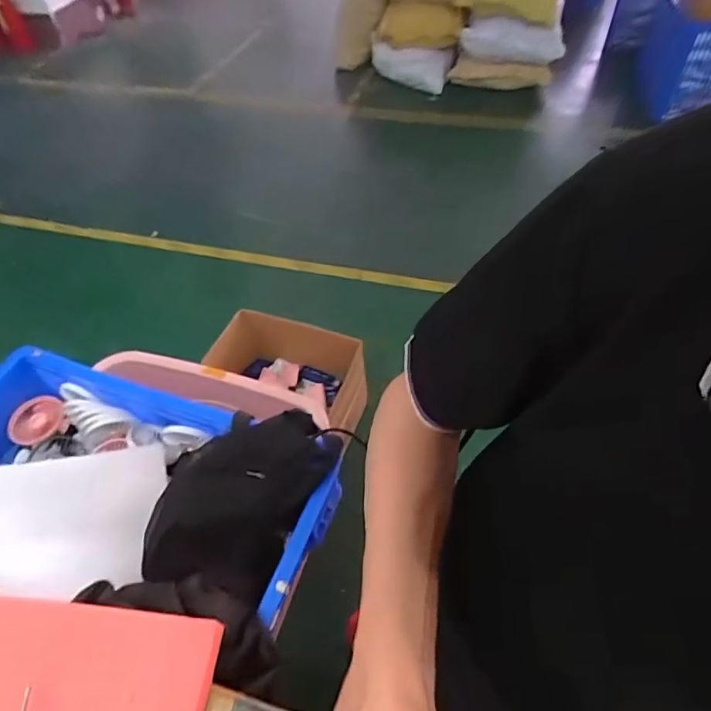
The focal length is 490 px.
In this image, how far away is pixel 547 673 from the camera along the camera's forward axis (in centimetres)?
41.2

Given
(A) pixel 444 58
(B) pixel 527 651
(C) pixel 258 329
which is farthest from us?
(A) pixel 444 58

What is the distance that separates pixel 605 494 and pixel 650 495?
0.04 meters

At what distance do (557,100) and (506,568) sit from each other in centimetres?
216.2

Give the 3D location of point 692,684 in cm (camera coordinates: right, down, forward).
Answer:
(26.2, 25.6, 38.2)

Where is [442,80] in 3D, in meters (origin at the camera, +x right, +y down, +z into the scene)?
(0.369, -1.167, 2.088)

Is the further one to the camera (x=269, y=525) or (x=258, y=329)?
(x=258, y=329)

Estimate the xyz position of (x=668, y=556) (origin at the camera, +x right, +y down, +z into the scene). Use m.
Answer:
(0.275, 0.177, 0.432)

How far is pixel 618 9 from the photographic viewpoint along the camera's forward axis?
76.30 inches

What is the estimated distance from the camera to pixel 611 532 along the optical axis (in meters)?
0.45

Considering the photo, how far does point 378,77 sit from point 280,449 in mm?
1913

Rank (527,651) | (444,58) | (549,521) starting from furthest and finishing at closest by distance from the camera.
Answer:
(444,58), (549,521), (527,651)

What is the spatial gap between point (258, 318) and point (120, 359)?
32.9 centimetres

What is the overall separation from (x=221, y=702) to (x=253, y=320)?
875 mm

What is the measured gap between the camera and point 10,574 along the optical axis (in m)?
0.60

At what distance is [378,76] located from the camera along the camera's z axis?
2.06 metres

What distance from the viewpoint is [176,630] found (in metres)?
0.39

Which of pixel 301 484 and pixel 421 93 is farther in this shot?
pixel 421 93

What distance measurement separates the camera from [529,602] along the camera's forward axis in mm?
447

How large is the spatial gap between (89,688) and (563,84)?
8.094 ft

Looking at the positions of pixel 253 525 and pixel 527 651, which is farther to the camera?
pixel 253 525

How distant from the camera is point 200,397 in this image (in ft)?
3.04

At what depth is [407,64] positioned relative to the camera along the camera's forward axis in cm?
201.9
